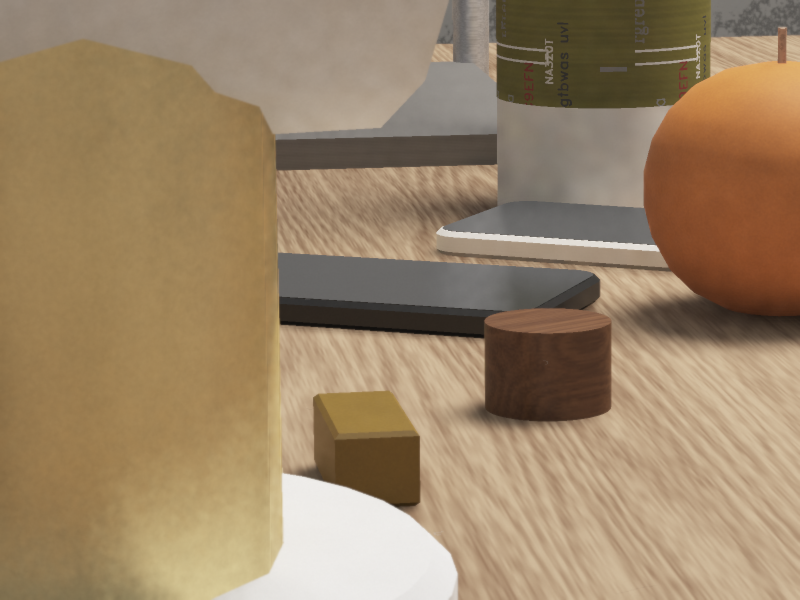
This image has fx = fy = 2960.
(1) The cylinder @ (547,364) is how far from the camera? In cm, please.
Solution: 73.4 centimeters.
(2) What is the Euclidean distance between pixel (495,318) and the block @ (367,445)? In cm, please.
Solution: Estimated: 10.7 centimeters.
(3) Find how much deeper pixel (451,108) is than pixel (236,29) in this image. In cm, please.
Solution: Depth difference is 79.7 centimeters.
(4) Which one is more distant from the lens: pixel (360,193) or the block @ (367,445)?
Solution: Pixel (360,193), by depth.
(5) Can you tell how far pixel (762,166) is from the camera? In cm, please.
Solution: It's 82.4 centimeters away.
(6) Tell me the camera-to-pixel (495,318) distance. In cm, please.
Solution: Close to 75.1 centimeters.
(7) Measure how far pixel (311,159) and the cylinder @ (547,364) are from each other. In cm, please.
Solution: ~43.7 centimeters
